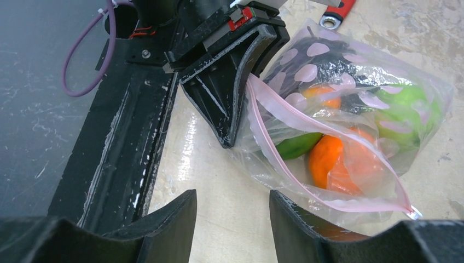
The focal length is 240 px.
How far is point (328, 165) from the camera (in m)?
0.258
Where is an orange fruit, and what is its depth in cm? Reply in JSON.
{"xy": [328, 169], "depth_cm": 25.6}
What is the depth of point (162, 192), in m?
0.307
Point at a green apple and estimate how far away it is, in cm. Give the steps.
Pixel: (406, 121)
Edge pixels: (406, 149), (409, 84)
Size in the image = √((409 − 406)² + (149 − 84)²) = 65 px
Actual size ≈ 5.9 cm
Distance = focal length × actual size ÷ size in the image = 240 × 5.9 ÷ 65 = 21.8 cm
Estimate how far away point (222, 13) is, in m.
0.173
